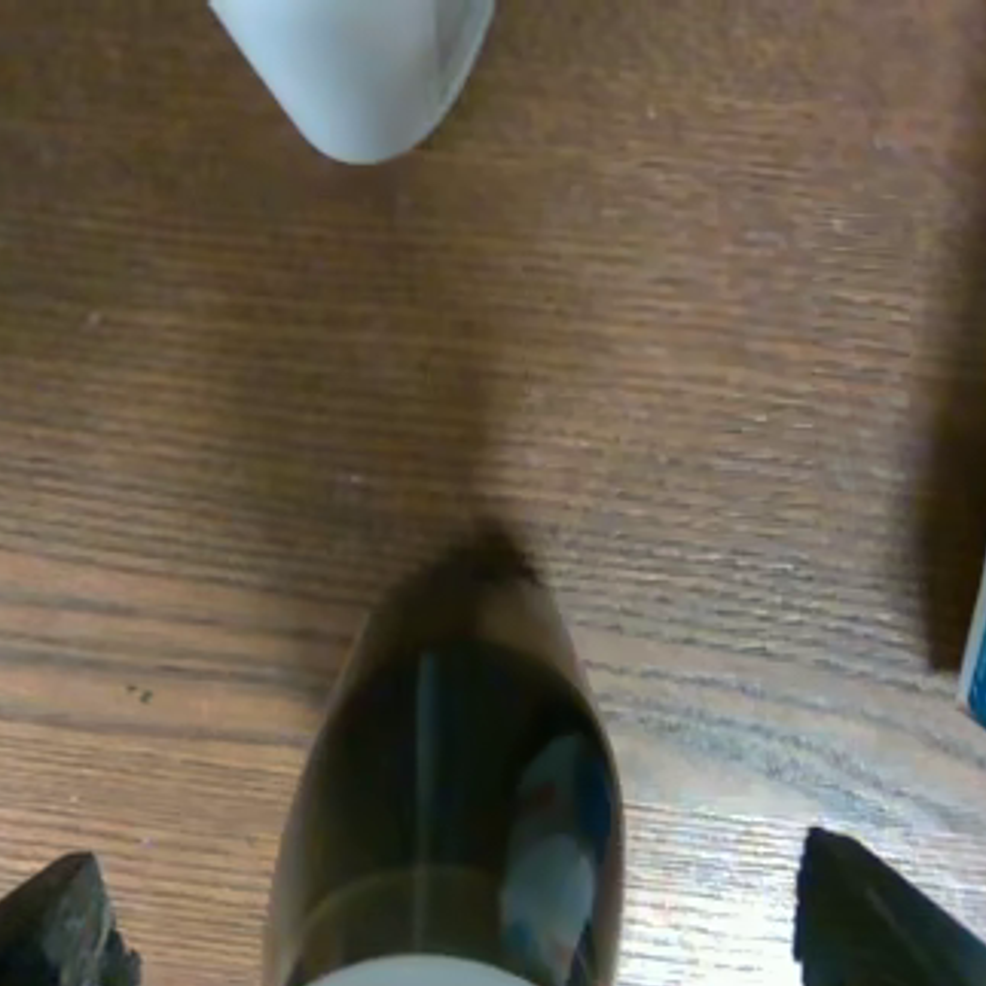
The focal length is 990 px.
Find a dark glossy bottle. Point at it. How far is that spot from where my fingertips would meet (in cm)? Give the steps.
Where the fingertips would meet: pixel (410, 910), depth ≈ 9.5 cm
Dark glossy bottle: pixel (453, 853), depth ≈ 7.9 cm
Forward = object depth - fingertip depth = 7.9 - 9.5 = -1.6 cm
Right of the fingertips ≈ 0.3 cm
Down from the fingertips ≈ -1.0 cm
Distance = √(forward² + right² + down²) = √((-1.6)² + 0.3² + (-1.0)²) = 1.9 cm
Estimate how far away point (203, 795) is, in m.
0.17
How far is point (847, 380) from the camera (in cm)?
14.8
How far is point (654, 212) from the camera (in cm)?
14.5
